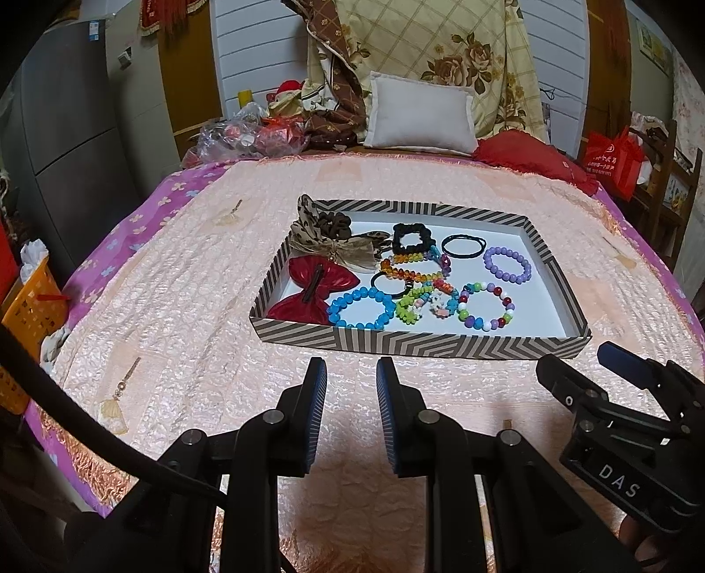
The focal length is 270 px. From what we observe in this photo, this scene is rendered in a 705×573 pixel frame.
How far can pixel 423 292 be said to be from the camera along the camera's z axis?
0.27m

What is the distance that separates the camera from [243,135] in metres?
0.81

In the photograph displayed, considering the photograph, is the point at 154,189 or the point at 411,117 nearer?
the point at 411,117

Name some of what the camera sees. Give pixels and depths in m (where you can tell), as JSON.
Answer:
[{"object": "purple bracelet", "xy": [507, 263]}, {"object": "pink bedspread", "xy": [185, 282], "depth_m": 0.324}, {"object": "red bow", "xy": [304, 295], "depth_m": 0.267}, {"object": "blue bracelet", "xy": [360, 307]}, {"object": "striped tray", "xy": [423, 344], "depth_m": 0.213}]

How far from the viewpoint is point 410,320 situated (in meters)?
0.25

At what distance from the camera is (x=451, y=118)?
77.4cm

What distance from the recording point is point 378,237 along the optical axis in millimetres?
323

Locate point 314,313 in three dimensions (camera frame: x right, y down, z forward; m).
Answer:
(-0.036, 0.016, 0.253)

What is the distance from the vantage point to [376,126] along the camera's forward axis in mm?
821

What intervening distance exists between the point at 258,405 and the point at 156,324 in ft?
0.61

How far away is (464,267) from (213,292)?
1.023 feet

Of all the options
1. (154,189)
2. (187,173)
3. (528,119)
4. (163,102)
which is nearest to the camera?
(187,173)

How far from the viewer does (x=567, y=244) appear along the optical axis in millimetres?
351

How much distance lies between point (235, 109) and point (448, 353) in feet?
4.38

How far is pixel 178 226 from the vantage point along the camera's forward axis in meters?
0.44

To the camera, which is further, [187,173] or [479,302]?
[187,173]

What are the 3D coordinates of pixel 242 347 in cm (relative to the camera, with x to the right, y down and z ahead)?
(-10.8, 5.1, 24.6)

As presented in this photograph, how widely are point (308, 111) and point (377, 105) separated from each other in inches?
10.10
